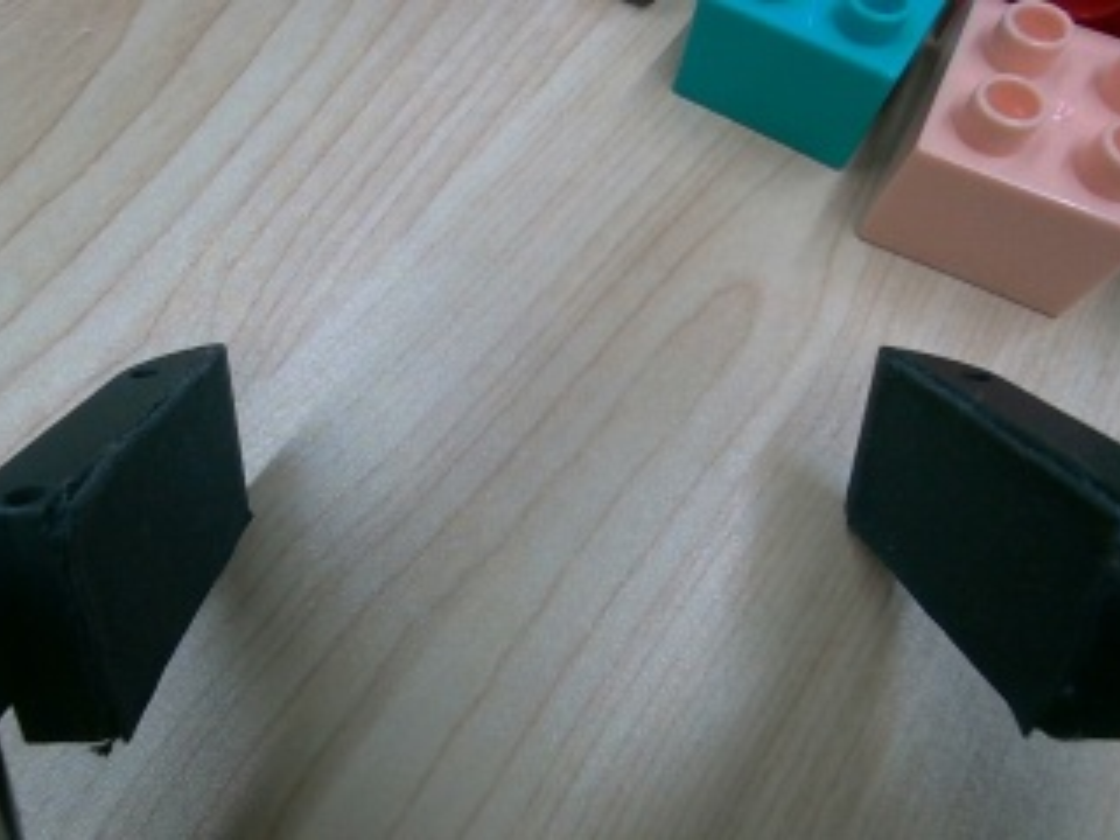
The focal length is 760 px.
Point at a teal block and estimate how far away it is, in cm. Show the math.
Location: (810, 61)
Opposite edges: (673, 84), (894, 84)
Size in the image = 894 − 673 = 221 px
Physical size ≈ 3.4 cm
Distance = focal length × physical size / size in the image = 760 × 3.4 / 221 = 11.7 cm
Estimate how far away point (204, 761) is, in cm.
8.9
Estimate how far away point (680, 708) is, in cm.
9.2
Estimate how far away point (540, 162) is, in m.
0.124
